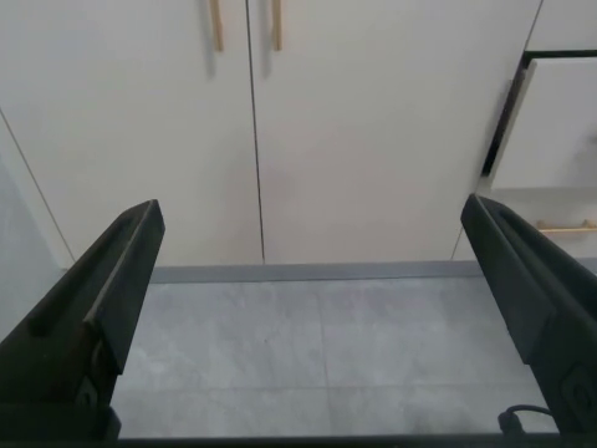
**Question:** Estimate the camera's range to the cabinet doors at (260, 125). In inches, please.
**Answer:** The depth is 25.4 inches.

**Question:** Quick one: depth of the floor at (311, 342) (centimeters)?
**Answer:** It's 84.1 centimeters away.

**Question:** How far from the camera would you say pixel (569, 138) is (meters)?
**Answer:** The depth is 0.699 meters.

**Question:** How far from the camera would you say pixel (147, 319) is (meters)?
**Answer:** The depth is 0.879 meters.

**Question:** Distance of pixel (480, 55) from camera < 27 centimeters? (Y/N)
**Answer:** N.

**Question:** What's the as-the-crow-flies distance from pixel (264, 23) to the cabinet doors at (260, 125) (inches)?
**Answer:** Close to 6.0 inches.

